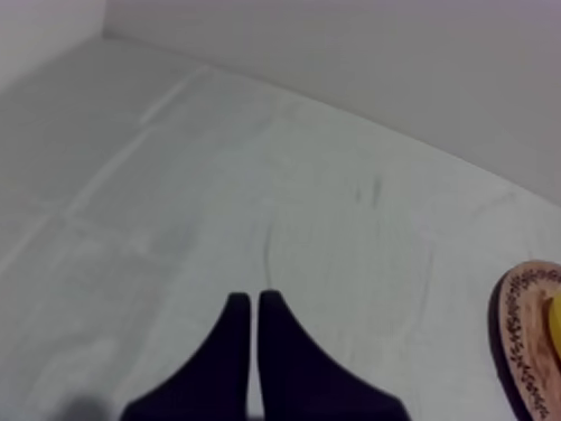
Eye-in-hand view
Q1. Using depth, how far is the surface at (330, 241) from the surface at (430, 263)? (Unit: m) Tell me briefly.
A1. Around 0.118 metres.

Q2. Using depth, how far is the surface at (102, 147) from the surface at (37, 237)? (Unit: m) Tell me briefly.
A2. Around 0.150 metres.

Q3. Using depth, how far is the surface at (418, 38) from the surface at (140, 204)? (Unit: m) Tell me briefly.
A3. Around 0.463 metres.

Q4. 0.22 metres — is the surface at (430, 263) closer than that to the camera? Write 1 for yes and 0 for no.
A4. 0

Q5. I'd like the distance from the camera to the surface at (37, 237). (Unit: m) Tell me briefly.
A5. That's 0.333 metres.

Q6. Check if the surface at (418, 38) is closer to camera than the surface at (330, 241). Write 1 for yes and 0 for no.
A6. 0

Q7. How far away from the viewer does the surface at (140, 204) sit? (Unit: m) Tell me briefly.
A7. Maybe 0.399 metres.

